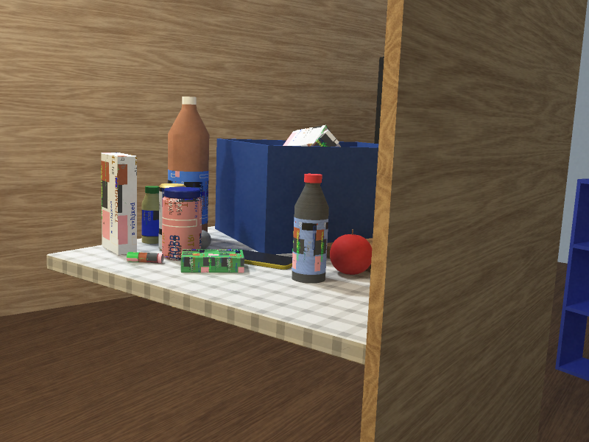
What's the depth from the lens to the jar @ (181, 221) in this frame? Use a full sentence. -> From where the picture was taken, the jar @ (181, 221) is about 113.2 cm away.
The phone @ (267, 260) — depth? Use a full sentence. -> The range from the camera to the phone @ (267, 260) is 114.7 cm.
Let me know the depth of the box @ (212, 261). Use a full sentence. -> Seen from the camera, the box @ (212, 261) lies at a depth of 106.9 cm.
